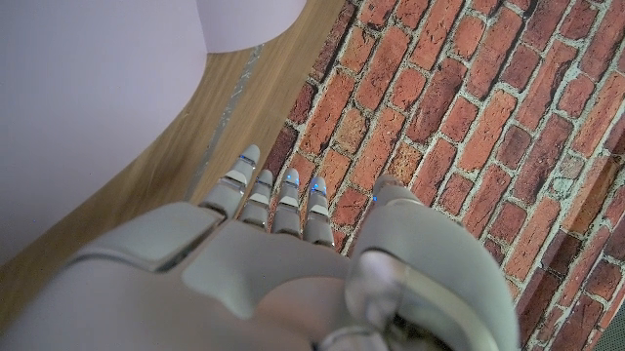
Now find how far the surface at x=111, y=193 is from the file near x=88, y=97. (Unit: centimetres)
7.1 centimetres
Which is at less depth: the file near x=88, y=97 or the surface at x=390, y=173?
the file near x=88, y=97
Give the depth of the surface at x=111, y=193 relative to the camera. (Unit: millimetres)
146 millimetres
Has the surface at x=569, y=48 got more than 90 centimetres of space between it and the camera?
no
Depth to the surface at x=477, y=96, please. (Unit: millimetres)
481 millimetres
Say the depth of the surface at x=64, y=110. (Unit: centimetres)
9.5 centimetres
